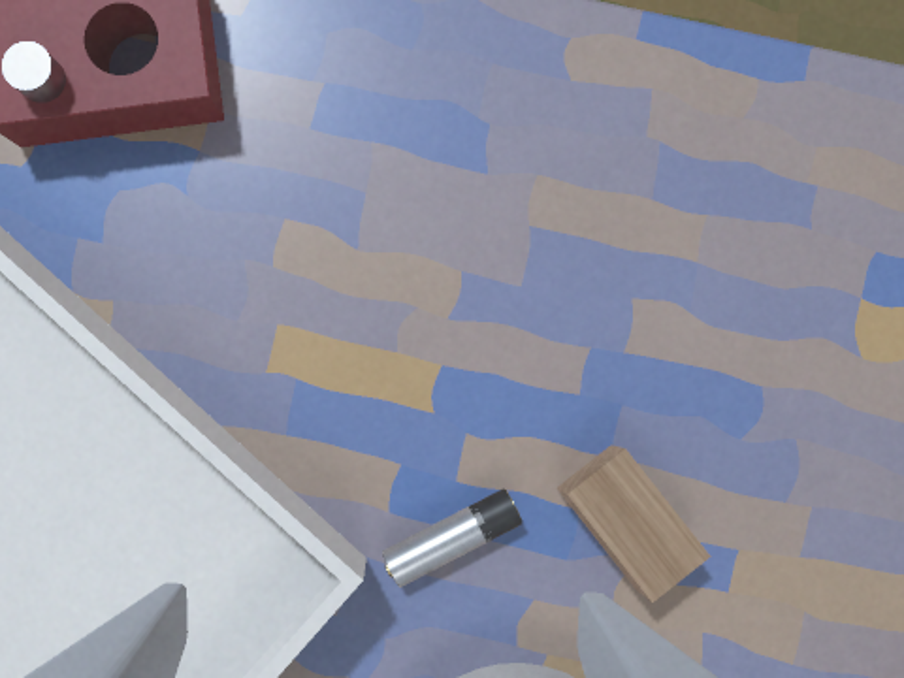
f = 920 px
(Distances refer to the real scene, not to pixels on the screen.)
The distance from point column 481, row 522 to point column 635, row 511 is 53 mm.
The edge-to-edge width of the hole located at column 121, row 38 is 26 mm.
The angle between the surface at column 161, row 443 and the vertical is 90°.
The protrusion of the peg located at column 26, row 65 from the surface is 14 mm.
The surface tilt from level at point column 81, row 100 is 0°.
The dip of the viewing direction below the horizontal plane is 85°.
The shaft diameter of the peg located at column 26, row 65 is 17 mm.
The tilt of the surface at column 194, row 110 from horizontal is 90°.
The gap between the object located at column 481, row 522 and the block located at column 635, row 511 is 17 mm.
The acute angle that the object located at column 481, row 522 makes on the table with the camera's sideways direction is 27°.
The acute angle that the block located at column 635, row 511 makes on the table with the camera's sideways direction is 52°.
